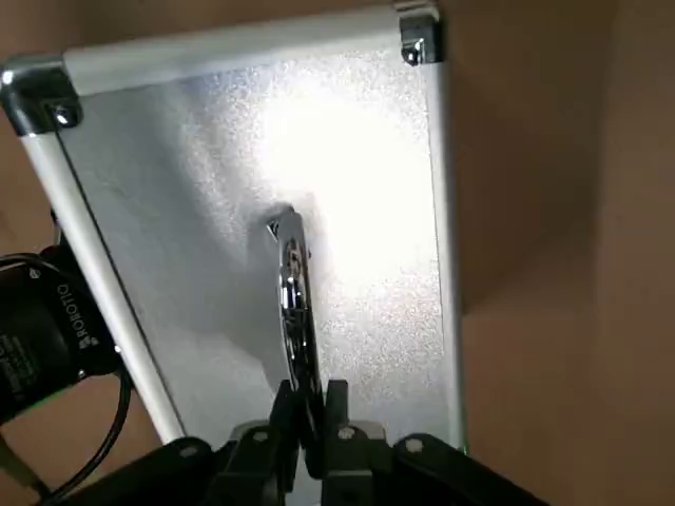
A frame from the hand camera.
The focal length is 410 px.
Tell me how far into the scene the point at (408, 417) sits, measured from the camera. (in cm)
20.0 cm

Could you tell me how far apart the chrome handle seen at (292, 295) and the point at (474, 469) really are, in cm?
6.9 cm

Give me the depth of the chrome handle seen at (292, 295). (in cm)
13.0 cm

